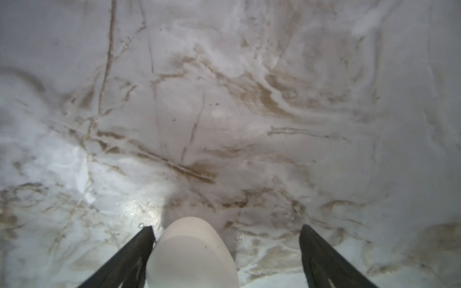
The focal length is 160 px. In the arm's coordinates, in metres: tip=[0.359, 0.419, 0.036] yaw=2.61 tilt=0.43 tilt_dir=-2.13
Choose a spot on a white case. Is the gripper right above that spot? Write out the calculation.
White case: at (192, 252)
Going straight down, the gripper lands at: (225, 221)
Offset right in the picture ≈ -0.016 m
Offset up in the picture ≈ 0.000 m
Picture right, in the arm's axes = (cos(yaw), sin(yaw)) = (cos(2.61), sin(2.61)) = (-0.862, 0.507)
Picture up, in the arm's axes = (-sin(yaw), cos(yaw)) = (-0.507, -0.862)
Move = offset right × picture right + offset up × picture up = -0.016 × (-0.862, 0.507) + 0.000 × (-0.507, -0.862) = (0.014, -0.008) m
Goal = tip + move = (0.359, 0.419) + (0.014, -0.008) = (0.373, 0.411) m
Distance to move = √(0.014² + (-0.008)²) = 0.016 m
Lined up (within 0.02 m)? 0.016 < 0.02, so yes
